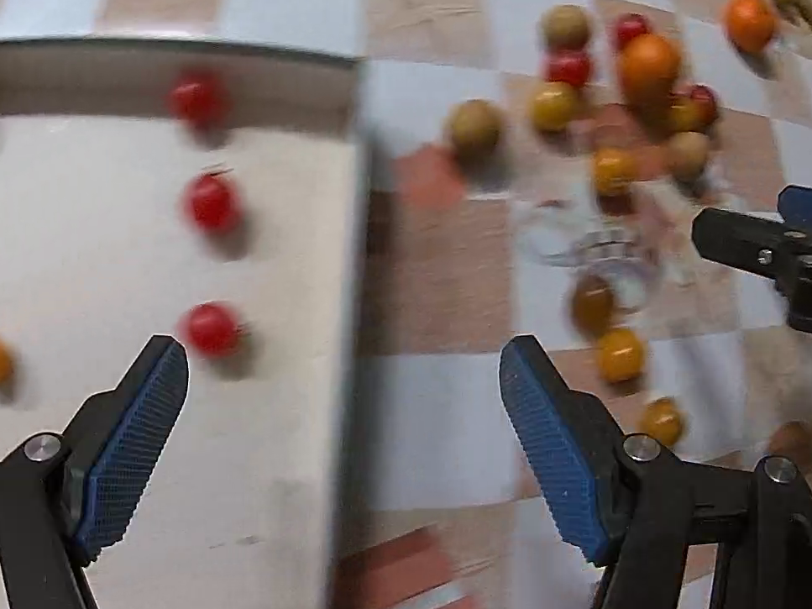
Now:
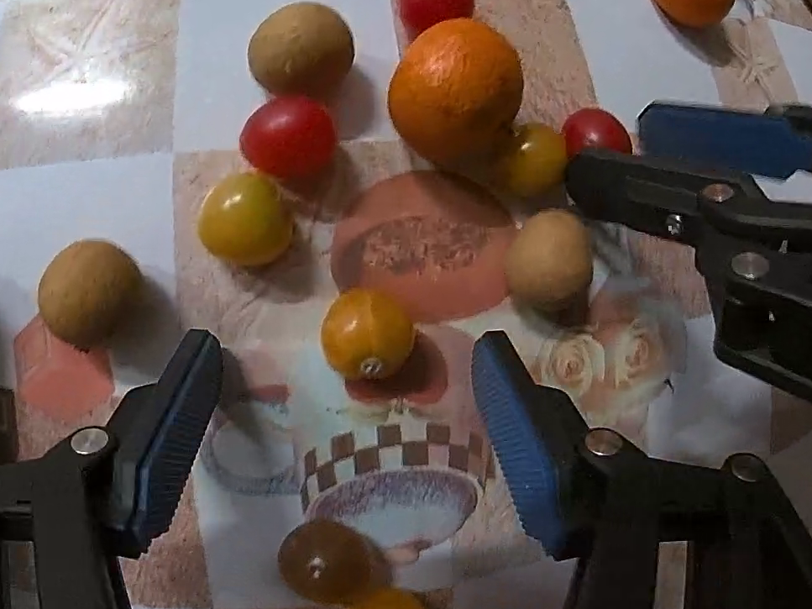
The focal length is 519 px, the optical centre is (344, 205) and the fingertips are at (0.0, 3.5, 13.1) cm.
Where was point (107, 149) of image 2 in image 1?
[456, 62]
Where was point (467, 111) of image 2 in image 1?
[665, 77]
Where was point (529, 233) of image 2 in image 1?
[679, 144]
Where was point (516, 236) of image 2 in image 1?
[671, 144]
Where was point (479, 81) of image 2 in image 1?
[671, 64]
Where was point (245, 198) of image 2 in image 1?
[560, 93]
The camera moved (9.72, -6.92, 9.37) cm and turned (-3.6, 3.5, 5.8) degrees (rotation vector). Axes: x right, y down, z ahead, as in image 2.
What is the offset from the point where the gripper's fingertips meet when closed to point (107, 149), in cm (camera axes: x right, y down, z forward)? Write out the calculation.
In image 1: (456, 62)
Lens distortion: too large to triangulate
Estimated depth ~ 13.3 cm
Right of the camera ~ -6.6 cm
Down from the camera ~ -1.5 cm
Offset = (right, down, depth) - fingertips = (-6.6, -1.5, 13.3) - (0.0, 3.5, 13.1) = (-6.6, -5.0, 0.2) cm
Between the fingers? no
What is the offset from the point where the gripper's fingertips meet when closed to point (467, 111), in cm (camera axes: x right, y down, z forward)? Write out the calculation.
In image 1: (665, 77)
Lens distortion: too large to triangulate
Estimated depth ~ 11.3 cm
Right of the camera = (x - centre x) * depth / focal length = (467 - 344) * 11.3 / 519 = 2.7 cm
Down from the camera = (y - centre y) * depth / focal length = (111 - 205) * 11.3 / 519 = -2.0 cm
Offset = (right, down, depth) - fingertips = (2.7, -2.0, 11.3) - (0.0, 3.5, 13.1) = (2.7, -5.5, -1.8) cm
Between the fingers? no
